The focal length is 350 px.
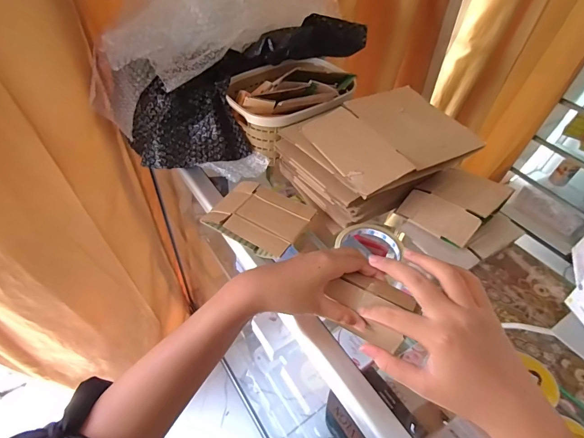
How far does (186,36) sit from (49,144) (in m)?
0.312

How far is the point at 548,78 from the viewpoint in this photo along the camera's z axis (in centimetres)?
128.7

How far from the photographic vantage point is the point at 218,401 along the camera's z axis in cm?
127.3

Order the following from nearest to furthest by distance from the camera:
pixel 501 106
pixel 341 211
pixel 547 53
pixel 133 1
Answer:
pixel 341 211, pixel 133 1, pixel 547 53, pixel 501 106

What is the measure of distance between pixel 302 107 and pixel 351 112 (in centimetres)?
7.6

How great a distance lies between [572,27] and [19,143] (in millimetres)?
1540

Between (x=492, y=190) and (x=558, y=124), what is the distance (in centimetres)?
163.9

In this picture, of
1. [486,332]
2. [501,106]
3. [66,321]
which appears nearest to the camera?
[486,332]

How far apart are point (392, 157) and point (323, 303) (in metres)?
0.215

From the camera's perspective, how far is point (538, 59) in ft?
4.005

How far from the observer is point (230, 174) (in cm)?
56.4

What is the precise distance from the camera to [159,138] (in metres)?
0.553

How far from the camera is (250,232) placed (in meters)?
0.484

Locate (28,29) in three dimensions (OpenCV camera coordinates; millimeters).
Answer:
(-394, -283, 485)

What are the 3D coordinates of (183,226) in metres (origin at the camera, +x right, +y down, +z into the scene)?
(-0.368, 0.026, 1.148)

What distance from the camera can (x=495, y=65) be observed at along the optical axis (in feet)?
3.663

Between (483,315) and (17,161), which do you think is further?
(17,161)

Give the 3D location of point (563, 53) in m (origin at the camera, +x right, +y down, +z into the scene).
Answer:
(0.888, -0.546, 1.232)

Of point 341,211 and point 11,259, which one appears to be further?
point 11,259

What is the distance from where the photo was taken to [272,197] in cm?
51.6

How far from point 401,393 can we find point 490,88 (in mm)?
1028

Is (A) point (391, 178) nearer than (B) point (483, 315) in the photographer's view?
No

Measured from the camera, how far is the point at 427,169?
46.7cm
